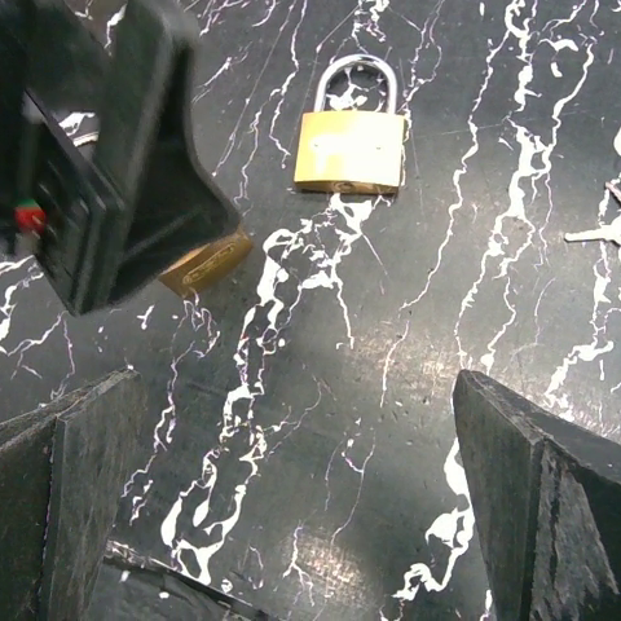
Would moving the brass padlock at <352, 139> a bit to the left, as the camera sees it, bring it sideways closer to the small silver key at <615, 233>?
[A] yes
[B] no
[B]

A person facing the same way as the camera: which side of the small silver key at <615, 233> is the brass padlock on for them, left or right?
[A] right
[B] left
[B]

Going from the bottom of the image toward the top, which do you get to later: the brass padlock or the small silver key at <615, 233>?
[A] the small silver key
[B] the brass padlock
[B]

